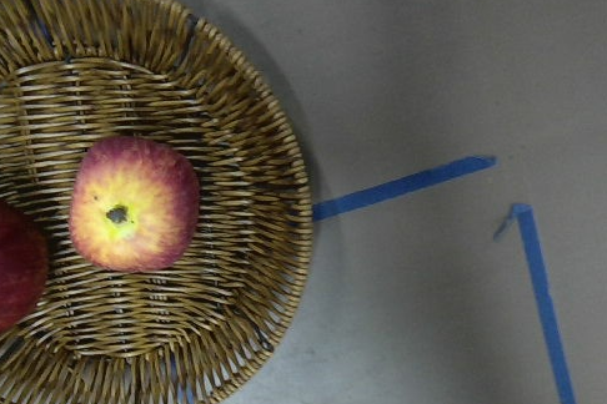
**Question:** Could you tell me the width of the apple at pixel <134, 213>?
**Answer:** approx. 6.1 cm

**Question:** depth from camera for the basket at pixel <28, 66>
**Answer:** approx. 31.7 cm

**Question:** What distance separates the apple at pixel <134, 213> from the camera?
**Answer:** approx. 27.8 cm

